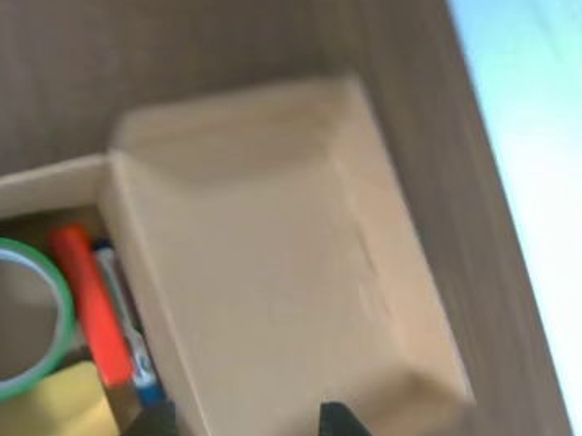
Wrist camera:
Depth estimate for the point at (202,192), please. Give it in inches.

11.5 in

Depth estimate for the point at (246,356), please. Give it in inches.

11.1 in

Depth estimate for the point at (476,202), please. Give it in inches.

19.5 in

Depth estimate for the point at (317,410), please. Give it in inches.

11.6 in

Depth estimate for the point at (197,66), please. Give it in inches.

16.3 in

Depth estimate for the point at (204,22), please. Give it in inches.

16.6 in

